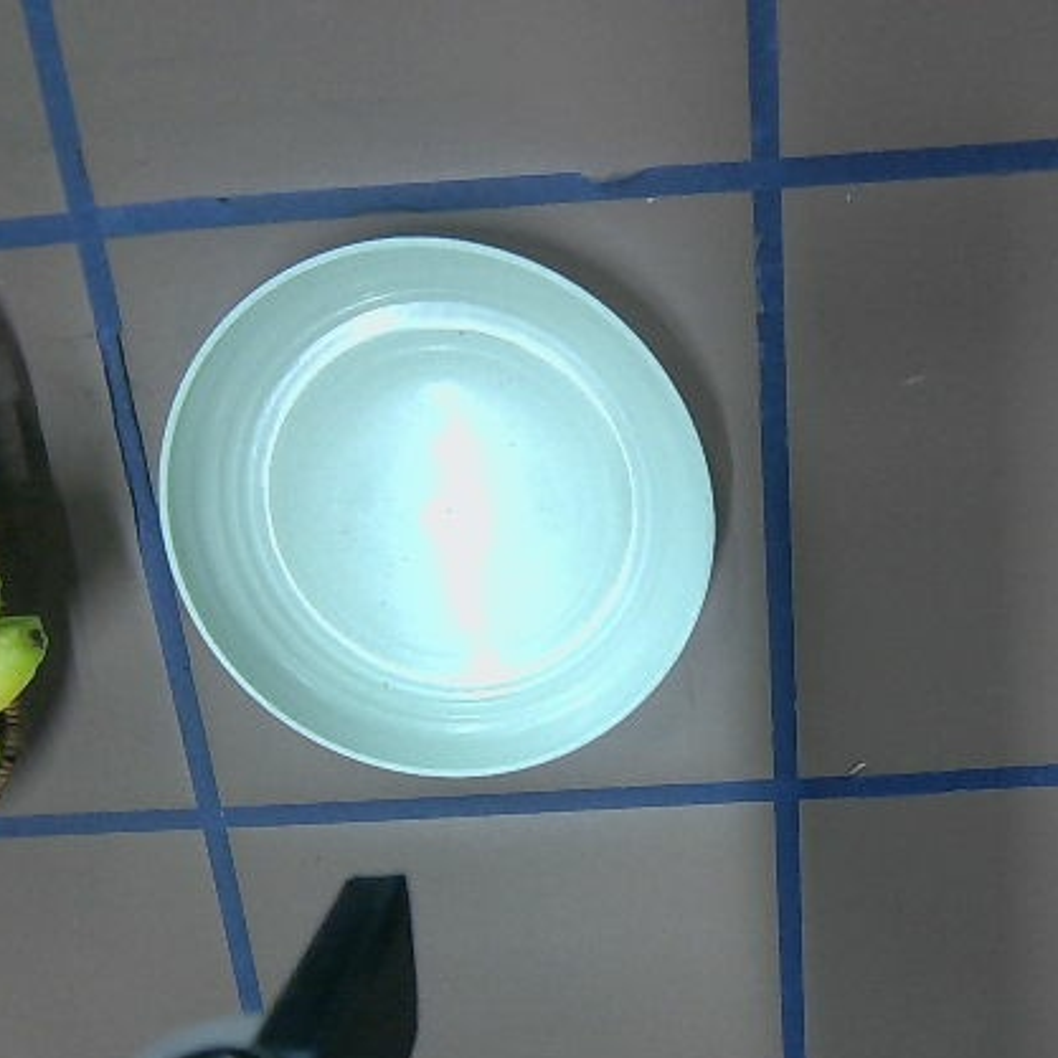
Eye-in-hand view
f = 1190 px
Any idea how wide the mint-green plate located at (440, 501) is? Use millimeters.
196

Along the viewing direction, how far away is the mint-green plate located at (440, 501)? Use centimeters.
43.8

